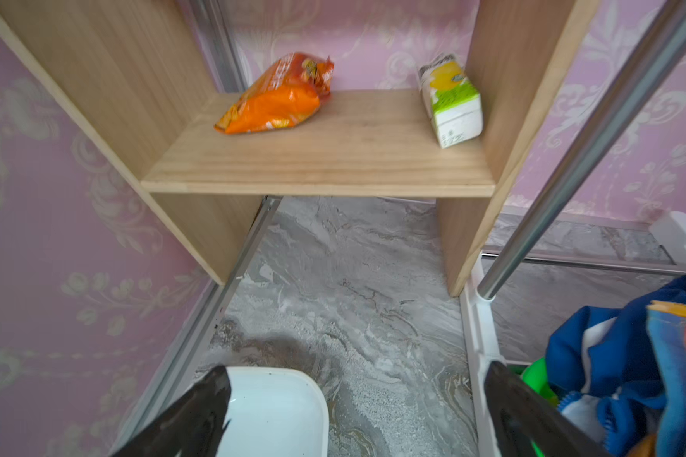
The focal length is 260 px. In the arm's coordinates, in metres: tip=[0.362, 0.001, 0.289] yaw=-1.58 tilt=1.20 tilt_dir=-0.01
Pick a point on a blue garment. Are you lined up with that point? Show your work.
Blue garment: pixel (631, 371)
Going straight down, the gripper lands at: (354, 445)
Error right in the image ≈ 0.234 m
Error up in the image ≈ 0.037 m
Image right, in the arm's axes = (cos(yaw), sin(yaw)) = (cos(-1.58), sin(-1.58)) = (-0.009, -1.000)
Image up, in the arm's axes = (-sin(yaw), cos(yaw)) = (1.000, -0.009)
Move = error right × image right + error up × image up = 0.234 × (-0.009, -1.000) + 0.037 × (1.000, -0.009) = (0.035, -0.234) m
New position = tip + move = (0.362, 0.001) + (0.035, -0.234) = (0.397, -0.233) m
Length of the move = √(0.035² + (-0.234)²) = 0.237 m
Lined up (within 0.02 m)? 0.237 ≥ 0.02, so no
